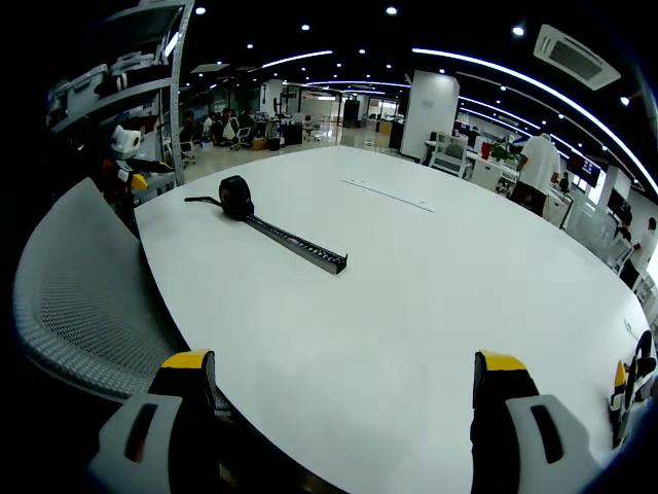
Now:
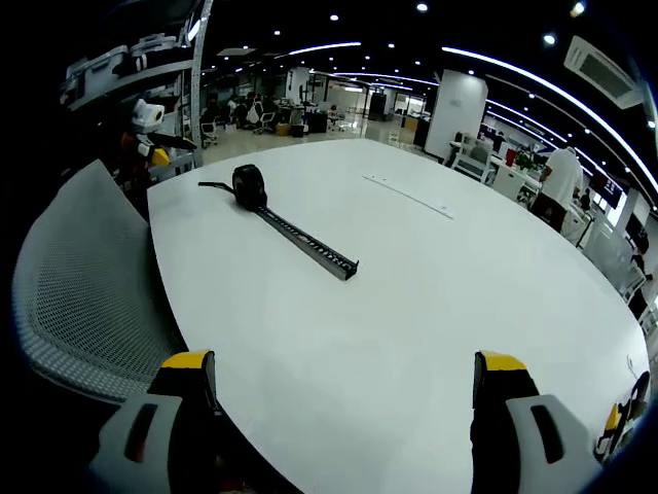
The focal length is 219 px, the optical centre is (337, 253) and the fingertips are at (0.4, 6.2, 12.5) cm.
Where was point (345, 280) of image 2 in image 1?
[336, 273]
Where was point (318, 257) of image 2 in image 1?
[308, 256]
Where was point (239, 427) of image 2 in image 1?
[249, 422]
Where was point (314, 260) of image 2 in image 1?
[304, 259]
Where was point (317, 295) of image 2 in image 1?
[310, 290]
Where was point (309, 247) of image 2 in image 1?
[299, 247]
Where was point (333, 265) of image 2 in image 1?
[323, 261]
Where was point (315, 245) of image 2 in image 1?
[304, 245]
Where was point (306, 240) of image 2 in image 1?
[296, 241]
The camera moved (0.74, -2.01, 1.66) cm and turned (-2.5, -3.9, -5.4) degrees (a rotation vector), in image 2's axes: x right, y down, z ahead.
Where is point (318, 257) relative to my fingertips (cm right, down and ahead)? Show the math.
Match in image 1: (308, 256)
Lens distortion: small
With the camera's turn undone = (308, 256) rotated by (2.5, 3.9, 5.4) degrees = (323, 244)
Shift in y = 244 − 257 = -13 px
Pixels from centre = 244 − 253 = -9 px
Depth = (focal length × move down − pixels from centre × move ahead) / shift = (219 × (-2.01) − (-9) × 1.66) / (-13) = (-440.19 − (-14.94)) / (-13) = -425.25 / (-13) = 32.7 cm
Right of the camera = (x − centre x) × depth / focal length = (318 − 337) × 32.7 / 219 = -2.8 cm
Down from the camera = (y − centre y) × depth / focal length = (257 − 253) × 32.7 / 219 = 0.6 cm
From the fingertips = (right, down, depth) − fingertips = (-2.8, 0.6, 32.7) − (0.4, 6.2, 12.5) = (-3.2, -5.6, 20.2) cm
Would closing now pinch that exact spot? no
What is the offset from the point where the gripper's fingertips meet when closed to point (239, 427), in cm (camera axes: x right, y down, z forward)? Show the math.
Match in image 1: (249, 422)
Lens distortion: too large to triangulate
Depth ≈ 14.3 cm
Right of the camera ≈ -9.4 cm
Down from the camera ≈ 16.7 cm
From the fingertips = (right, down, depth) − fingertips = (-9.4, 16.7, 14.3) − (0.4, 6.2, 12.5) = (-9.8, 10.5, 1.8) cm
Would closing now pinch that exact spot? no
